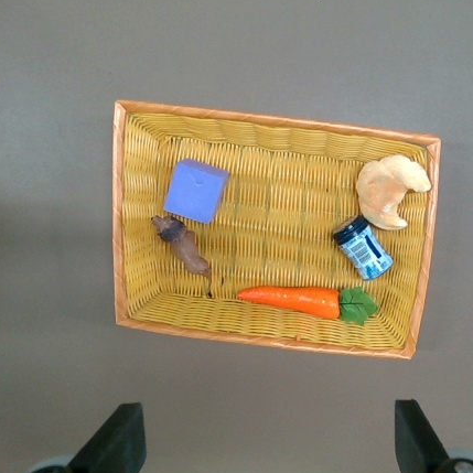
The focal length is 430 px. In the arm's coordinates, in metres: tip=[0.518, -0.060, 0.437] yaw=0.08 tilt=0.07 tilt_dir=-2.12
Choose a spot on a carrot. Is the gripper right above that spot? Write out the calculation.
Carrot: pixel (314, 300)
Where the gripper would land: (300, 242)
Offset right in the image ≈ 0.018 m
Offset up in the image ≈ -0.071 m
Image right, in the arm's axes = (cos(yaw), sin(yaw)) = (cos(0.08), sin(0.08)) = (0.997, 0.080)
Image up, in the arm's axes = (-sin(yaw), cos(yaw)) = (-0.080, 0.997)
Move = offset right × image right + offset up × image up = 0.018 × (0.997, 0.080) + (-0.071) × (-0.080, 0.997) = (0.024, -0.069) m
Goal = tip + move = (0.518, -0.060) + (0.024, -0.069) = (0.542, -0.129) m
Length of the move = √(0.024² + (-0.069)²) = 0.073 m
Lined up (within 0.02 m)? 0.073 ≥ 0.02, so no
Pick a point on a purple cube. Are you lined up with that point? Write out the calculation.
Purple cube: pixel (197, 184)
Where the gripper would land: (300, 242)
Offset right in the image ≈ -0.121 m
Offset up in the image ≈ 0.081 m
Image right, in the arm's axes = (cos(yaw), sin(yaw)) = (cos(0.08), sin(0.08)) = (0.997, 0.080)
Image up, in the arm's axes = (-sin(yaw), cos(yaw)) = (-0.080, 0.997)
Move = offset right × image right + offset up × image up = -0.121 × (0.997, 0.080) + 0.081 × (-0.080, 0.997) = (-0.127, 0.071) m
Goal = tip + move = (0.518, -0.060) + (-0.127, 0.071) = (0.391, 0.011) m
Length of the move = √((-0.127)² + 0.071²) = 0.145 m
Lined up (within 0.02 m)? 0.145 ≥ 0.02, so no
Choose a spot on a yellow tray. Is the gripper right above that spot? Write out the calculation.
Yellow tray: pixel (290, 190)
Where the gripper would land: (300, 242)
Offset right in the image ≈ -0.013 m
Offset up in the image ≈ 0.071 m
Image right, in the arm's axes = (cos(yaw), sin(yaw)) = (cos(0.08), sin(0.08)) = (0.997, 0.080)
Image up, in the arm's axes = (-sin(yaw), cos(yaw)) = (-0.080, 0.997)
Move = offset right × image right + offset up × image up = -0.013 × (0.997, 0.080) + 0.071 × (-0.080, 0.997) = (-0.019, 0.070) m
Goal = tip + move = (0.518, -0.060) + (-0.019, 0.070) = (0.499, 0.010) m
Length of the move = √((-0.019)² + 0.070²) = 0.073 m
Lined up (within 0.02 m)? 0.073 ≥ 0.02, so no
